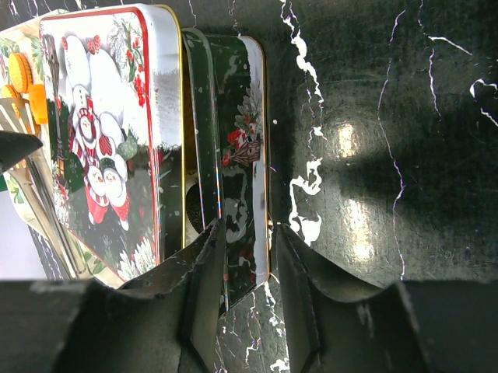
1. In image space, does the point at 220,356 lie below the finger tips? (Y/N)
Y
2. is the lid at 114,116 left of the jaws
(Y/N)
Y
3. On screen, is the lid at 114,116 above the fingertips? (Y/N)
Y
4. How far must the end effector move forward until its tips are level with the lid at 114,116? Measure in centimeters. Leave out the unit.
5.4
